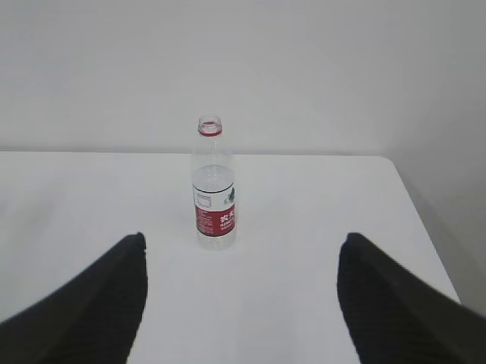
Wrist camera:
The real width of the bottle near (213, 176) is roughly 58 mm.
